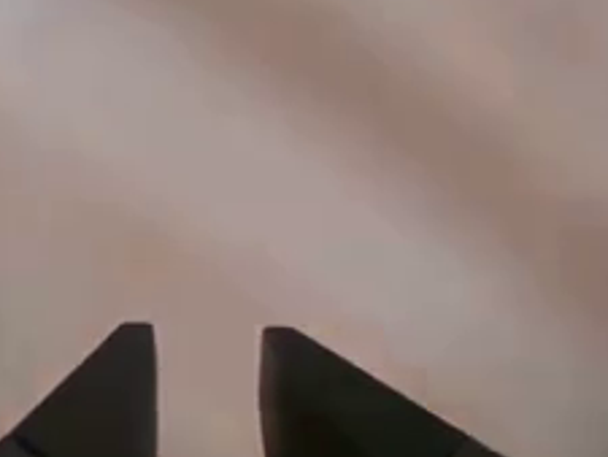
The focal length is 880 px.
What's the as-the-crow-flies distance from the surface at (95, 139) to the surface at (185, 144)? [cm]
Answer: 2.5
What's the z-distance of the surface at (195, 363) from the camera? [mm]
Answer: 251
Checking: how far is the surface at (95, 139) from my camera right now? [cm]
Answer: 23.5
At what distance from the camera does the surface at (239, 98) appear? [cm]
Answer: 25.1
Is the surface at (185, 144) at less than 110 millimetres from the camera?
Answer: nope
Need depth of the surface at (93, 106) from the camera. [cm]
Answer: 23.4
